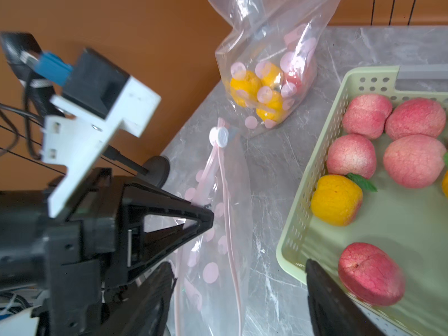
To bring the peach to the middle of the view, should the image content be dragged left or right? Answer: Left
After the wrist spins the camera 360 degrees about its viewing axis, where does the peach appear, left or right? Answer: Right
